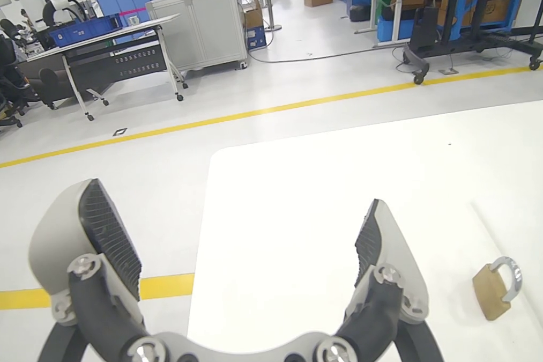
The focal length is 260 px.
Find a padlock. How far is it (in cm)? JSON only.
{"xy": [496, 288], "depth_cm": 22.3}
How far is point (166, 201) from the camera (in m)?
1.426
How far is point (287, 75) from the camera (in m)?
2.324
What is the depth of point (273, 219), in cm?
37.8
